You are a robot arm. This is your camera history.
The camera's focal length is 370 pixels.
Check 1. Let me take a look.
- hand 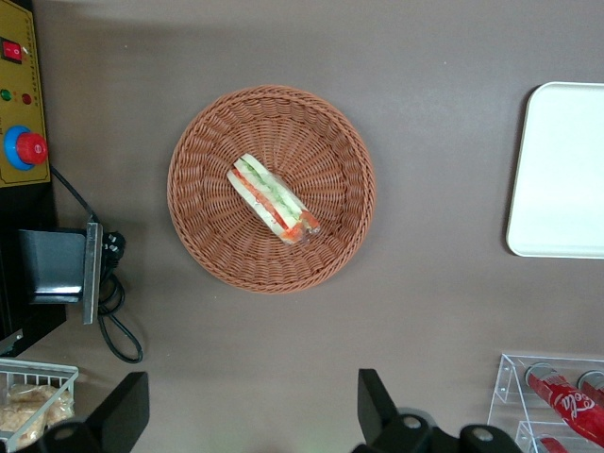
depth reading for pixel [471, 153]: 562mm
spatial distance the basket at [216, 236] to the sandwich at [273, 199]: 141mm
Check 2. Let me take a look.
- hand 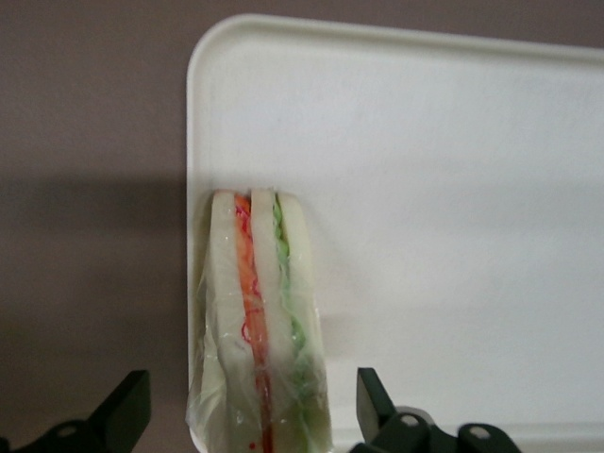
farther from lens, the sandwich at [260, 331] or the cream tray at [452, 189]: the cream tray
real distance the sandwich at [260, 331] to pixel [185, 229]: 91mm
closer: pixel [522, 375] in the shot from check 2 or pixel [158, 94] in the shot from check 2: pixel [158, 94] in the shot from check 2
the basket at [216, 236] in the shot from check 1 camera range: 562mm
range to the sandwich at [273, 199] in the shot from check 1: 469mm
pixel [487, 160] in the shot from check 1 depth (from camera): 565mm
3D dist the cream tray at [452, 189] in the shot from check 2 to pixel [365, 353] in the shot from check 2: 120mm
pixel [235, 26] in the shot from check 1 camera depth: 520mm
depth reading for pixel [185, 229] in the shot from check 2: 215mm
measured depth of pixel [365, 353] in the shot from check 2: 243mm
